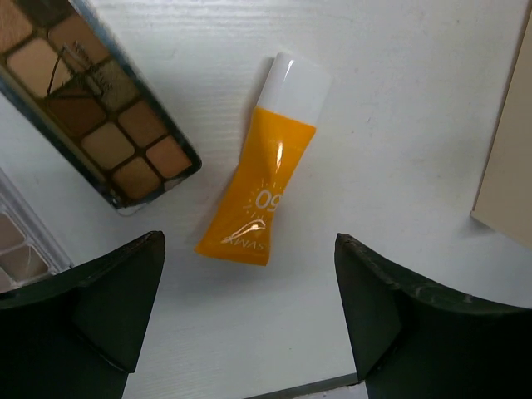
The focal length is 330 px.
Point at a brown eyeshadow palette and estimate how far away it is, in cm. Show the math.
Position in the image: (91, 107)
Edges: (39, 129), (130, 62)
Size in the image = √((130 − 39)² + (129 − 62)²) = 113 px
Actual size ≈ 5.2 cm
Depth = focal length × actual size ÷ size in the image = 330 × 5.2 ÷ 113 = 15.2 cm
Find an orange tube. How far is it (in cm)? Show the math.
Position in the image: (262, 166)
Edges: (229, 260), (311, 63)
Size in the image = √((311 − 229)² + (260 − 63)²) = 213 px
Actual size ≈ 11.2 cm
Depth = focal length × actual size ÷ size in the image = 330 × 11.2 ÷ 213 = 17.4 cm
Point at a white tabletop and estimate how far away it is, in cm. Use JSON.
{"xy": [399, 100], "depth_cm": 19.3}
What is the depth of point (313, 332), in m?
0.26
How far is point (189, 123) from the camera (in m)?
0.17
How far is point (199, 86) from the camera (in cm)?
16.2
